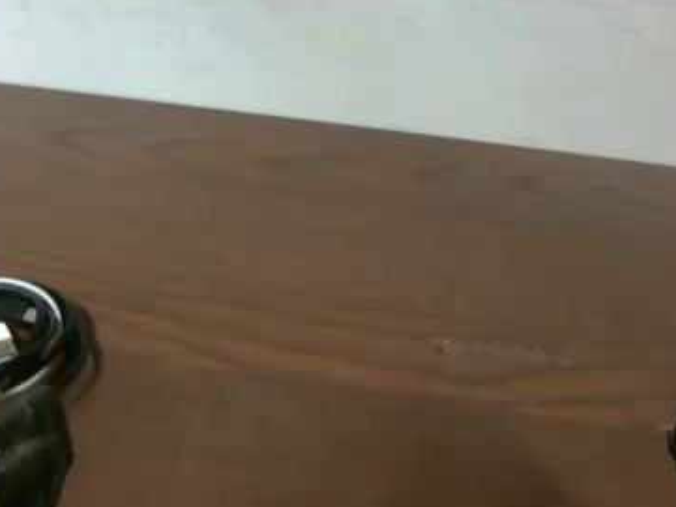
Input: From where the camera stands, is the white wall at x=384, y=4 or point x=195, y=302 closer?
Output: Point x=195, y=302.
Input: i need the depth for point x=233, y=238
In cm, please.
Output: 43.0cm.
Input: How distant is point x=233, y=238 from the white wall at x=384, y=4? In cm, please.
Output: 26.8cm.
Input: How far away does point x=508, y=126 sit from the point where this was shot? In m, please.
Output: 0.585m.
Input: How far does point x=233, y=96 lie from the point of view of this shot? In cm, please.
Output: 61.3cm.
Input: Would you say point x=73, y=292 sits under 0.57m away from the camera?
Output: Yes.
